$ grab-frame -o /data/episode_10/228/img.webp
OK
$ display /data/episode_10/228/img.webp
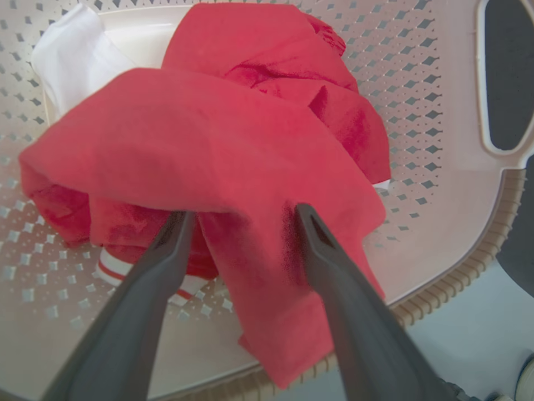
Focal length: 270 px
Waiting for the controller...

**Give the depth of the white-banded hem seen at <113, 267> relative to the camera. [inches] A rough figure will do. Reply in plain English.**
5 in from the camera.

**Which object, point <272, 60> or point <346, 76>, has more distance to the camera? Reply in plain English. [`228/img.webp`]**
Point <346, 76>, I'd say.

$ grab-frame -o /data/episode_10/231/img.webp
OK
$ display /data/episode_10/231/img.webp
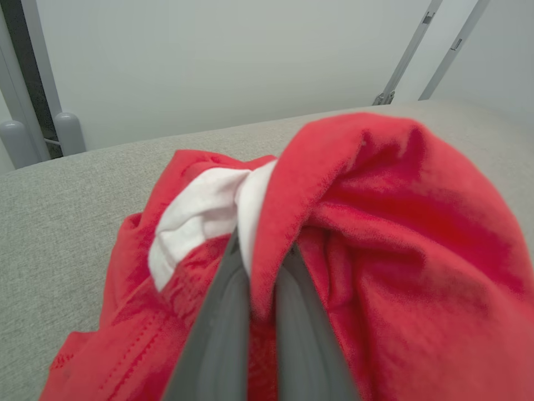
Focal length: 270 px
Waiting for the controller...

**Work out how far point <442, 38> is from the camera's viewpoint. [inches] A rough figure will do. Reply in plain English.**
About 33 in from the camera.

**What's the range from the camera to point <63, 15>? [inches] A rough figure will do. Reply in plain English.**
Roughly 15 in from the viewpoint.

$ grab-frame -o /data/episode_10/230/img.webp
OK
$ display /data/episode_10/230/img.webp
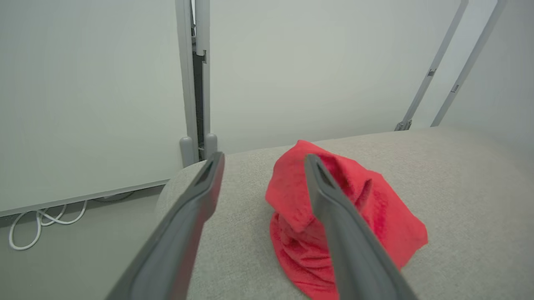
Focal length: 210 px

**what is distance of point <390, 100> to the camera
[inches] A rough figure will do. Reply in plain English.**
39 in.

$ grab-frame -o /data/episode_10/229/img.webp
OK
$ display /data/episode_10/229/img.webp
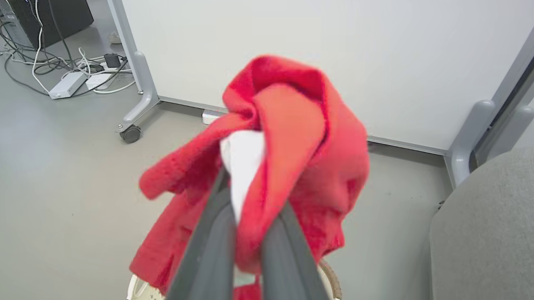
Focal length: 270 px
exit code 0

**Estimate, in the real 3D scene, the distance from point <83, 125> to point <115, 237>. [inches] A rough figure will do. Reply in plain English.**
Somewhere around 21 in.

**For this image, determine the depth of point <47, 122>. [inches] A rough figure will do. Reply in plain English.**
It's roughly 37 in from the lens.

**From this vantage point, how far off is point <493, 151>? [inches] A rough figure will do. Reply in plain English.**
26 in from the camera.

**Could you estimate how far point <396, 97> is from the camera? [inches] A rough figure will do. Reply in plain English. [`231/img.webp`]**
The camera is 41 in from point <396, 97>.

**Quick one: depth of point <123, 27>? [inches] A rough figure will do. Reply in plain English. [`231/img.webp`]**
17 in, roughly.

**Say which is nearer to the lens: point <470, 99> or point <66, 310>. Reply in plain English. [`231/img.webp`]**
It looks like point <66, 310> is nearer.

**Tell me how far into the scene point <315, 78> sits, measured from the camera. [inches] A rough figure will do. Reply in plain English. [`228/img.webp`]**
Point <315, 78> sits about 8 in away.

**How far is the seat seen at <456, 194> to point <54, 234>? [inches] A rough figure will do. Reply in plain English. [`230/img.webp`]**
approx 40 in

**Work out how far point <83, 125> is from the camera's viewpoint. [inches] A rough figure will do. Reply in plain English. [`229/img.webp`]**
36 in.

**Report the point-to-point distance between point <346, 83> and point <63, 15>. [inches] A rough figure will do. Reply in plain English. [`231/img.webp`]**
30 in or so.

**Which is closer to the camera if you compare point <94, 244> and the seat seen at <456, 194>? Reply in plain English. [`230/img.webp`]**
That's the seat seen at <456, 194>.

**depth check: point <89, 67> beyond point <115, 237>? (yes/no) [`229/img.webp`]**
Yes

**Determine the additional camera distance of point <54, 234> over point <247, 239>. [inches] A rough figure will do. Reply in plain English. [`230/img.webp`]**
by 13 in

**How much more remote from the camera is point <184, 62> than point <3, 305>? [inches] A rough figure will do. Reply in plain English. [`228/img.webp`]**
by 3 in

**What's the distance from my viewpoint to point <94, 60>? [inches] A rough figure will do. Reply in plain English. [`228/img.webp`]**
Its depth is about 8 in.

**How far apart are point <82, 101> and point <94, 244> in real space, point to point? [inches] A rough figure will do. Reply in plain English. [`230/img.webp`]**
roughly 16 in

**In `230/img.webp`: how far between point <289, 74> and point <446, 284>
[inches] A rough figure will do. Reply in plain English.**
It's about 25 in.

